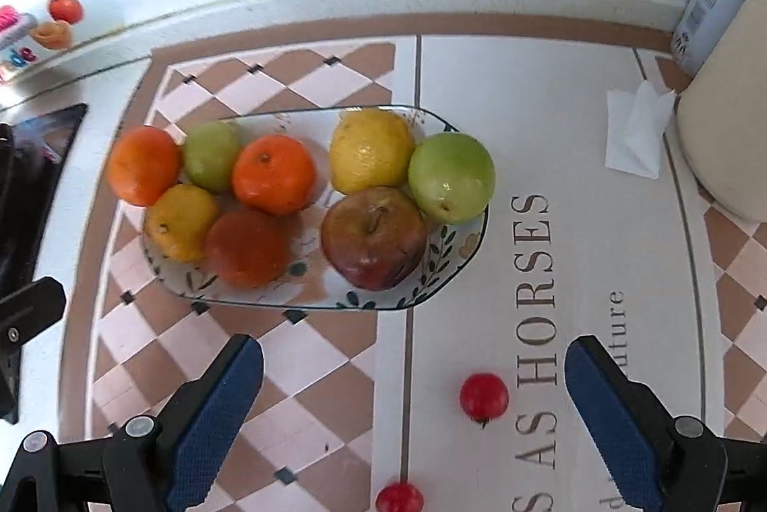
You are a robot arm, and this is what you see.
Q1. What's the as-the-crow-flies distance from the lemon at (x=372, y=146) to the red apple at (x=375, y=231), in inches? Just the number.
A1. 2.3

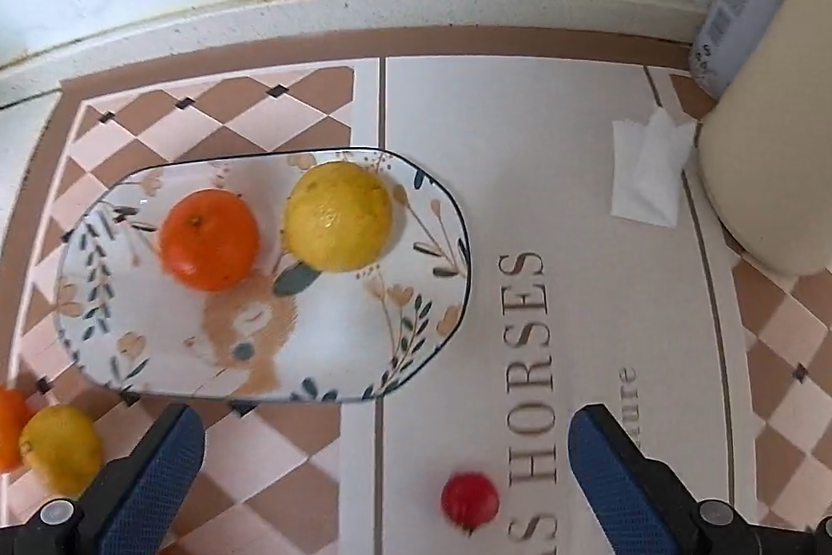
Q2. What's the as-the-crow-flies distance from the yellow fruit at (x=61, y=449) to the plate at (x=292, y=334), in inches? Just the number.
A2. 6.5

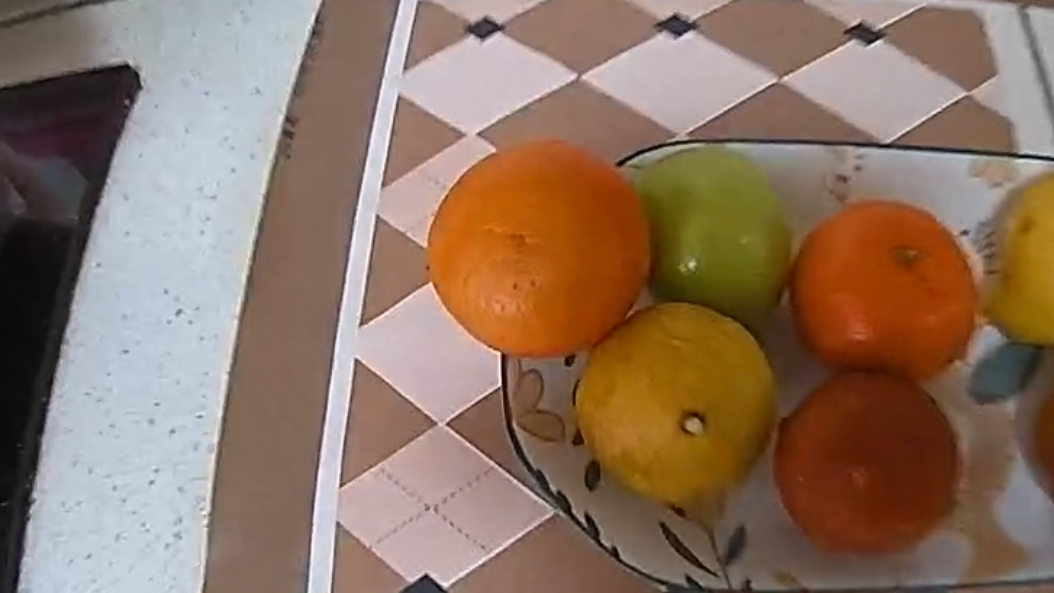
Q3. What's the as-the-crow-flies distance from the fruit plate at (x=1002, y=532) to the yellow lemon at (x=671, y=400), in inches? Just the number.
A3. 5.0

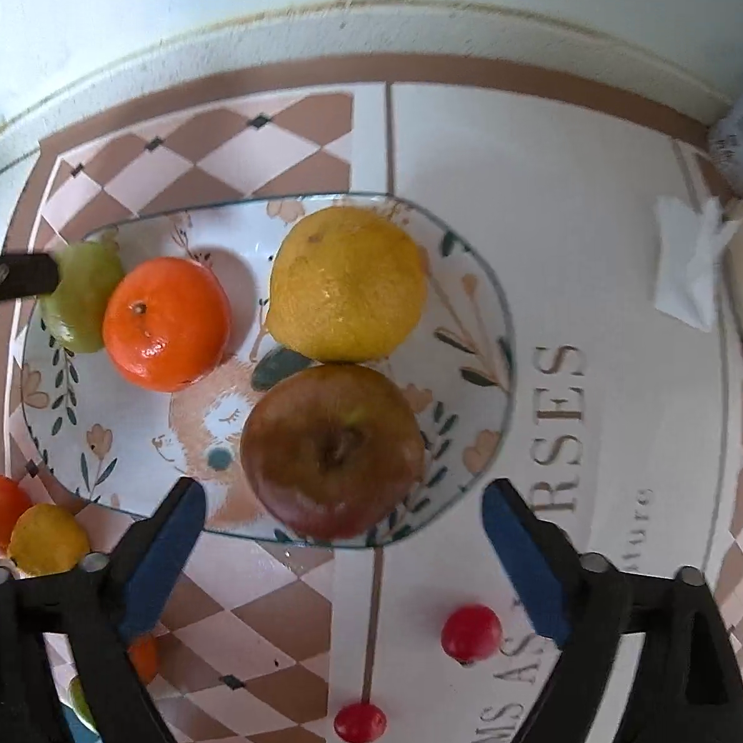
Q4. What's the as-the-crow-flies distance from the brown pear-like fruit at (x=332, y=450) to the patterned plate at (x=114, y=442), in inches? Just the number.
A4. 5.9

